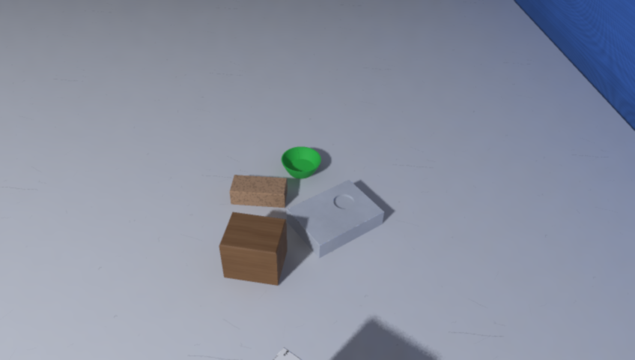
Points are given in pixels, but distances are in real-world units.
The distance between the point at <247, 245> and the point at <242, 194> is 11.7 centimetres.
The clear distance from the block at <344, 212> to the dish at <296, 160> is 4.2 centimetres.
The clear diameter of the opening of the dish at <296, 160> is 4.9 centimetres.
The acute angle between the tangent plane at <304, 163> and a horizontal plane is 1 deg.
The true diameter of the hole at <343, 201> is 2.5 centimetres.
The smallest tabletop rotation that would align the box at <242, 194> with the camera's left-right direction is 4 deg.
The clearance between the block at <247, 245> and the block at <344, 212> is 2.4 centimetres.
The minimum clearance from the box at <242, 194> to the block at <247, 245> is 6.2 centimetres.
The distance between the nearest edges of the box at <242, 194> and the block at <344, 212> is 2.0 centimetres.
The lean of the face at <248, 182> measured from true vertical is 90 deg.
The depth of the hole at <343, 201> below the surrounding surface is 0.3 centimetres.
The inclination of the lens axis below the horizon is 42 deg.
